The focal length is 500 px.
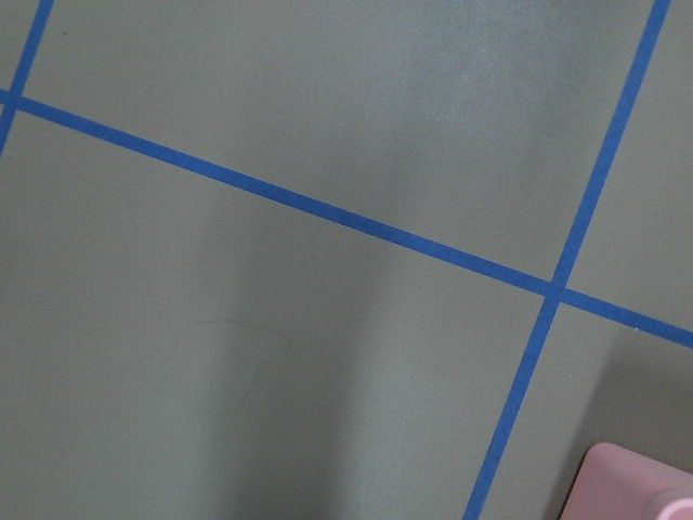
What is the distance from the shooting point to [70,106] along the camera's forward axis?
352 mm

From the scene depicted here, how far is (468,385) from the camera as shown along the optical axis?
33.0 centimetres

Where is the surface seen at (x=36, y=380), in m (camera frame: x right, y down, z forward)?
(-0.221, 0.087, 0.355)

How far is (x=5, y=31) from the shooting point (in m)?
0.35

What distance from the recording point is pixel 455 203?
0.33 metres

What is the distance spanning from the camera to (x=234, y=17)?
13.45 inches

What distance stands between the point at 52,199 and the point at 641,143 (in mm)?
399

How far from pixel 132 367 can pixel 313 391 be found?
12.8 centimetres

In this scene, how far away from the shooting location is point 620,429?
322 mm

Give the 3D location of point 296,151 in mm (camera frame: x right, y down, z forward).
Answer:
(-35, -73, 339)

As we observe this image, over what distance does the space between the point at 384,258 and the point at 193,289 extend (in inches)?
5.25

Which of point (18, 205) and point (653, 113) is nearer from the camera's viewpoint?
point (653, 113)

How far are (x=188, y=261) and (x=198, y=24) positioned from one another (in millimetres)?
163

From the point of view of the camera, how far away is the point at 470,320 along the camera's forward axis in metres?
0.33

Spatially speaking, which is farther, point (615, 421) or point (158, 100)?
point (158, 100)

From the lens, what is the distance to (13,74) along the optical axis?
35.5 cm

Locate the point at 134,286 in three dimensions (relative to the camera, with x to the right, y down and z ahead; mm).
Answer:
(-148, 20, 348)

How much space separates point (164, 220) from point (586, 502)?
322 mm

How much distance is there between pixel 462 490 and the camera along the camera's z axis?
0.33m

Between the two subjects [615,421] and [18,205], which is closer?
[615,421]

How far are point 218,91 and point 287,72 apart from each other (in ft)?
0.16
